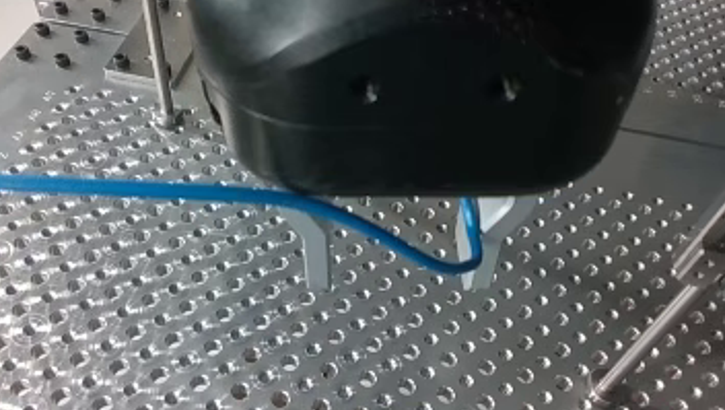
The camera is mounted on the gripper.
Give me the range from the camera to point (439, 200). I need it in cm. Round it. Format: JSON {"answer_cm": 40}
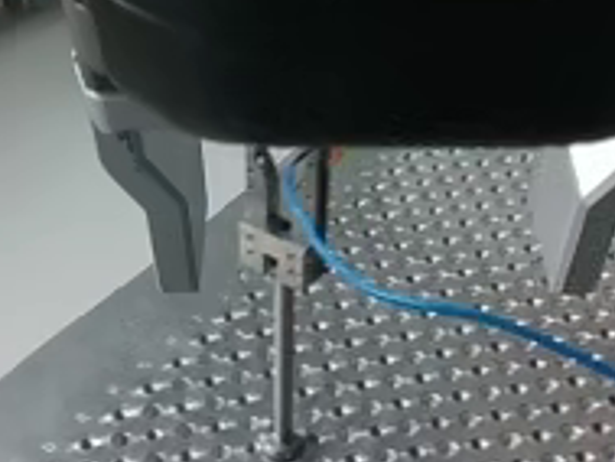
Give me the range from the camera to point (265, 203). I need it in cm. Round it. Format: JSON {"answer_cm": 36}
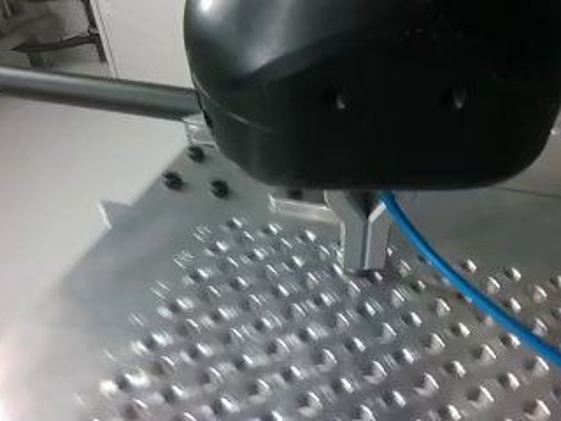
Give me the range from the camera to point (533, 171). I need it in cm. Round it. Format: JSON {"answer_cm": 30}
